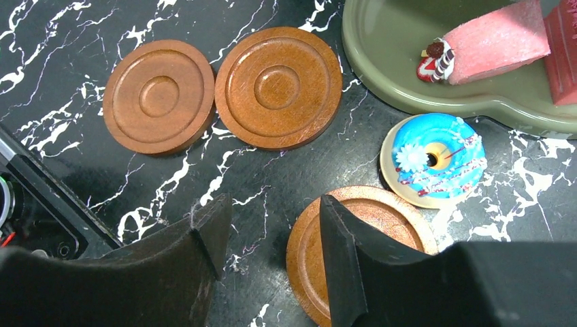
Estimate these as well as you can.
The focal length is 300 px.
Hey, can you tell whether the gripper is left or right of the blue donut in this picture? -> left
Along the camera's axes, how far is it from the blue donut near x=441, y=129 to the brown saucer near x=279, y=78 in each of left/right, up/down and forward/back? -> 11.4 cm to the left, 5.0 cm up and 5.2 cm forward
